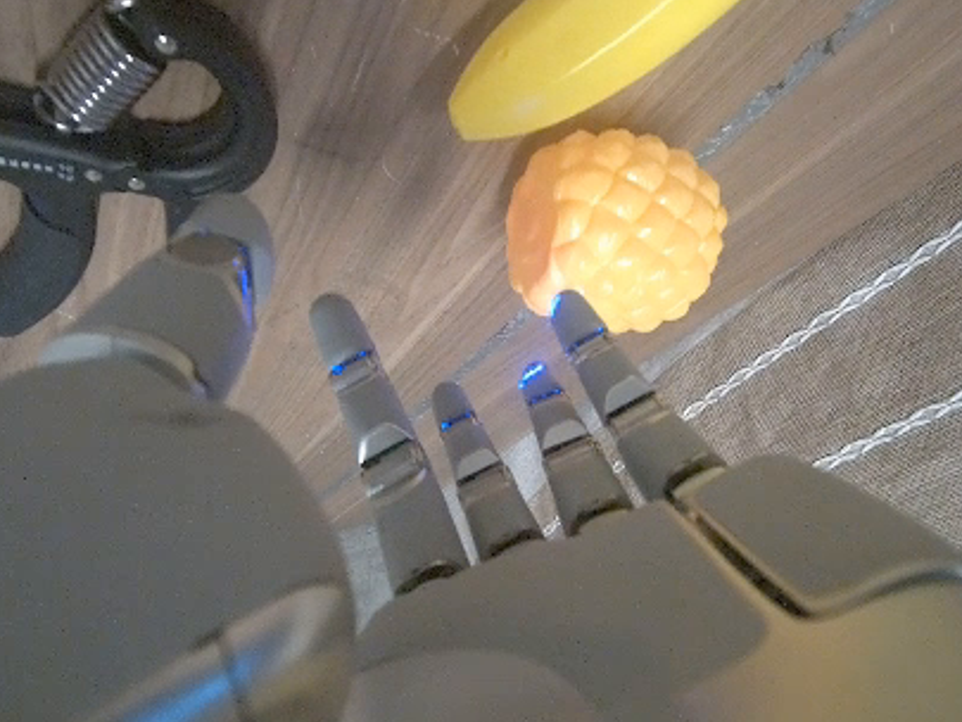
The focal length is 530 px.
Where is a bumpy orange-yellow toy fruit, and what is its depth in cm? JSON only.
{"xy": [616, 212], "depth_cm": 21.0}
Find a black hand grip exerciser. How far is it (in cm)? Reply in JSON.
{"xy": [51, 136], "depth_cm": 15.0}
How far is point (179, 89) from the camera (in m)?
0.168
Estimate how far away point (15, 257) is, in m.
0.186
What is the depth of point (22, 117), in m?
0.147
